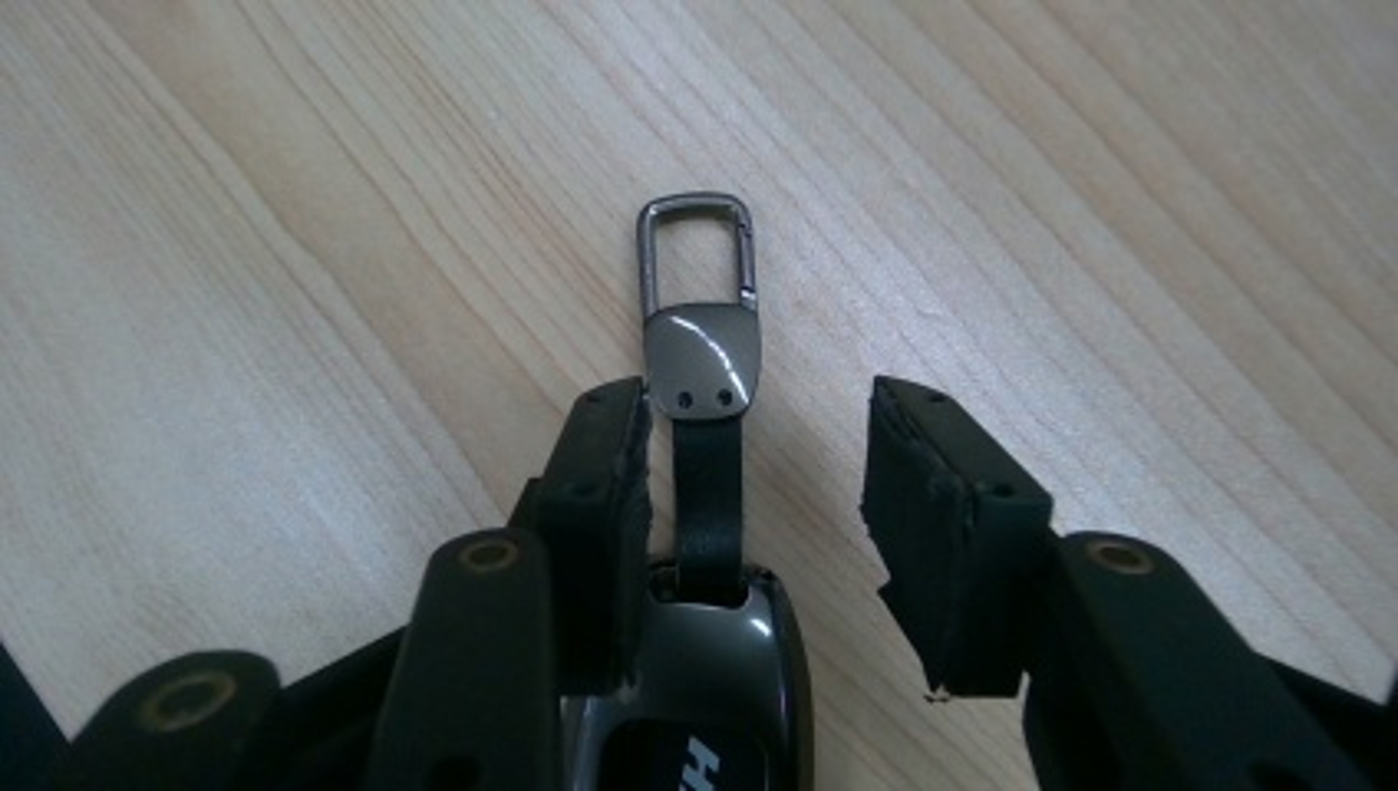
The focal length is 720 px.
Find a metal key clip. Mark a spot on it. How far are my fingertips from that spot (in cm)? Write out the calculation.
Where the fingertips would meet: at (754, 436), depth ≈ 11.2 cm
Metal key clip: at (700, 334), depth ≈ 12.6 cm
Forward = object depth − fingertip depth = 12.6 − 11.2 = 1.4 cm
Right of the fingertips ≈ -0.8 cm
Down from the fingertips ≈ -1.7 cm
Straight-line distance = √(forward² + right² + down²) = √(1.4² + (-0.8)² + (-1.7)²) = 2.3 cm
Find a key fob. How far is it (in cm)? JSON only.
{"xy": [700, 730], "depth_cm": 11.0}
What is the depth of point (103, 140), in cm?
14.3
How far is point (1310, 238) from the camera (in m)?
0.134
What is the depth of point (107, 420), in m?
0.136
